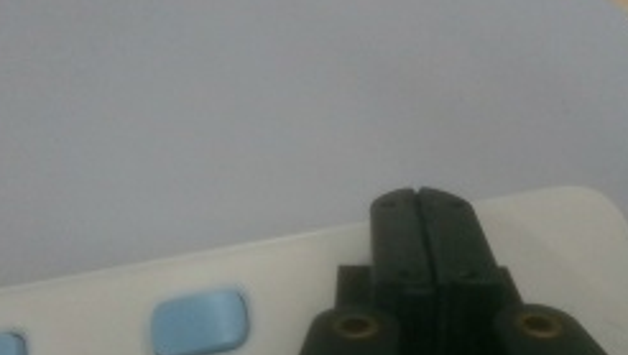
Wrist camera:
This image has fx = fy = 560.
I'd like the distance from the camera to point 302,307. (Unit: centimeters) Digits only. 11.2
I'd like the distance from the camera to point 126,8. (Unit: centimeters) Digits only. 19.1
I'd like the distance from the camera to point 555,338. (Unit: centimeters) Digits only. 6.5
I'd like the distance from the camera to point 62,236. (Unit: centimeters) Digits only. 15.5
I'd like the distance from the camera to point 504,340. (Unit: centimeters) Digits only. 6.6
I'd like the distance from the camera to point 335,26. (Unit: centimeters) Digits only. 18.5
